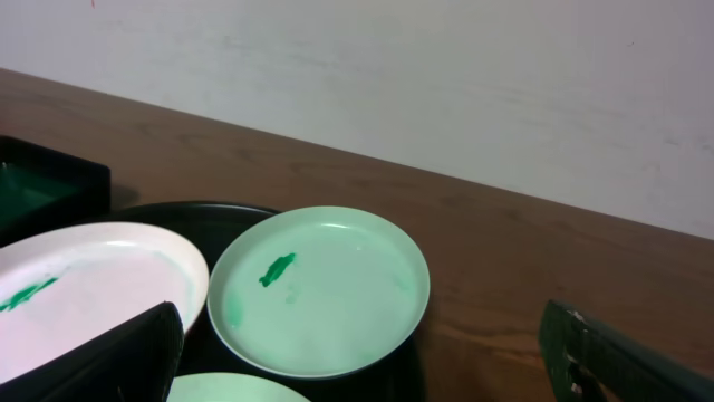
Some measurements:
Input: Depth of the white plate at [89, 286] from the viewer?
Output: Approximately 302 mm
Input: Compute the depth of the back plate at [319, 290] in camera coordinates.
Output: Approximately 325 mm
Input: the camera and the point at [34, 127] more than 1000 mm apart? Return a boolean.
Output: False
